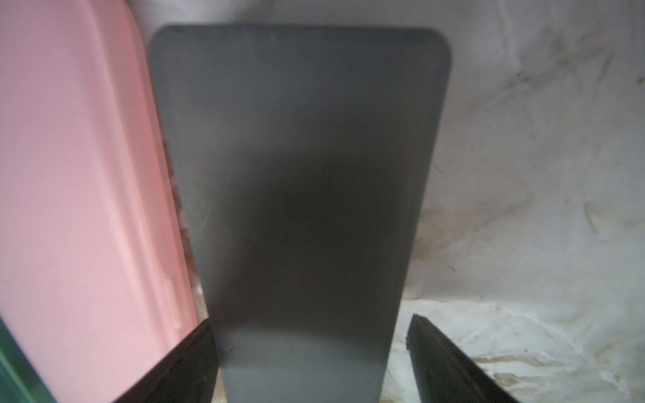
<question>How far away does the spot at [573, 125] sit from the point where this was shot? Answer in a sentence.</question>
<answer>I'd say 0.08 meters.</answer>
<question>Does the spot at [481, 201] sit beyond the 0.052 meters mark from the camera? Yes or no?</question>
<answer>yes</answer>
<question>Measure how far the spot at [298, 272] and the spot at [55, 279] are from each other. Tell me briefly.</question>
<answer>Roughly 0.10 meters in a straight line.</answer>
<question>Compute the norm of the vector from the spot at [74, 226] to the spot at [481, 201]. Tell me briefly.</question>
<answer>0.15 meters</answer>
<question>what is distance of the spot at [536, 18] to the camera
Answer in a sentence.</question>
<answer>That's 0.07 meters.</answer>
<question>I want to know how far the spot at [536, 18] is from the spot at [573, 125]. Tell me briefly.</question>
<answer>Roughly 0.04 meters.</answer>
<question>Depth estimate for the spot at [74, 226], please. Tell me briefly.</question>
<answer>0.08 meters from the camera.</answer>
